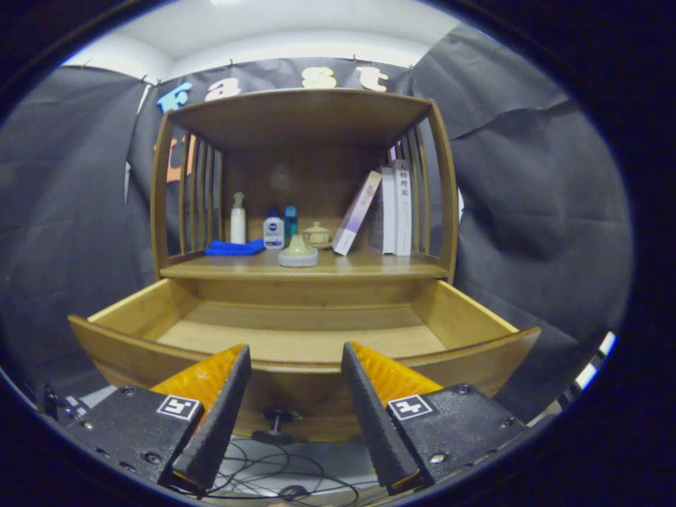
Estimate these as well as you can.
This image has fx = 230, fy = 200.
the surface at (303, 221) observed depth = 676 millimetres
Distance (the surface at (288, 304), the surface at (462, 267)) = 830 millimetres
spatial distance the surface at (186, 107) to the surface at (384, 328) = 642 millimetres
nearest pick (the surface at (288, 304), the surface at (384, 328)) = The surface at (384, 328)
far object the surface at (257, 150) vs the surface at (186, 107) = The surface at (257, 150)
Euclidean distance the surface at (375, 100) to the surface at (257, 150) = 432 millimetres
